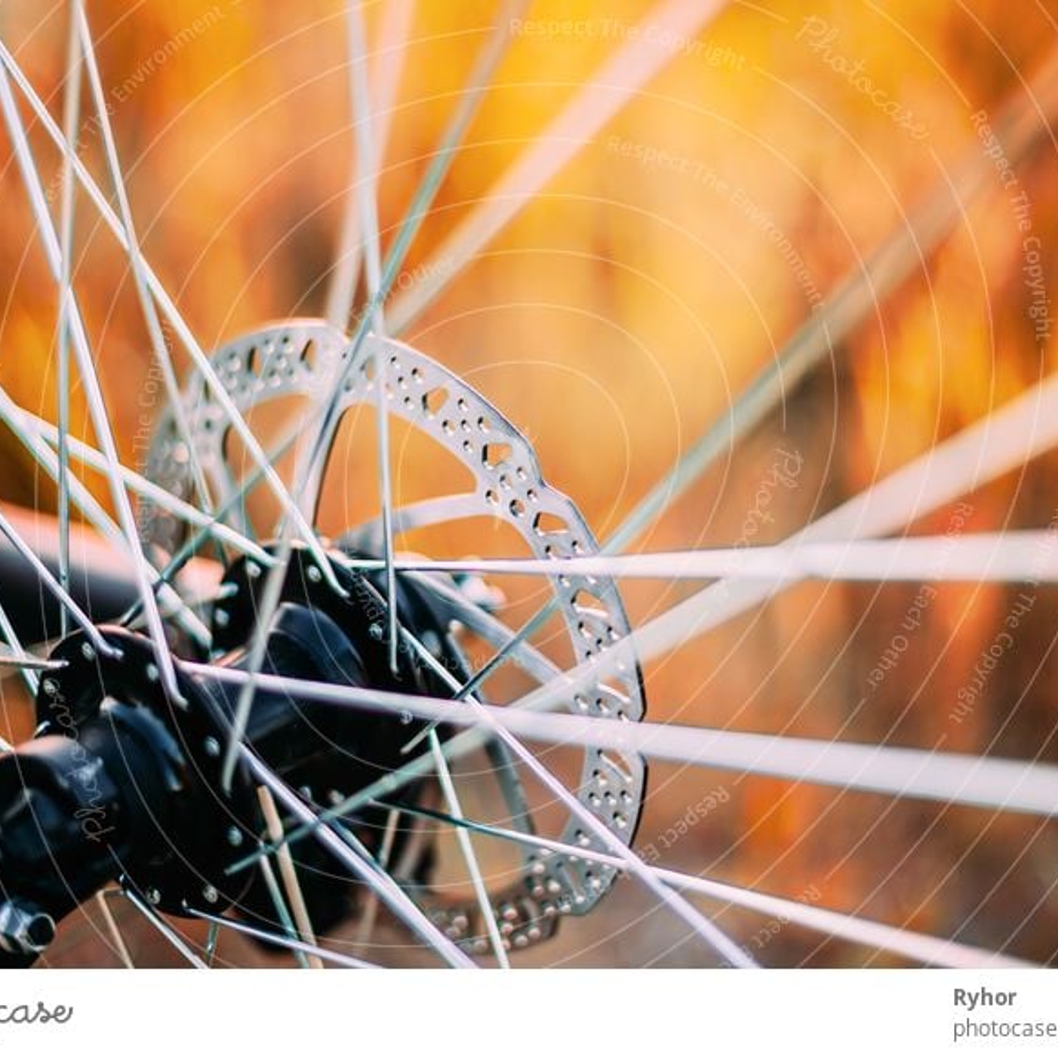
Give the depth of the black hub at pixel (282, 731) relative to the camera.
0.452 m
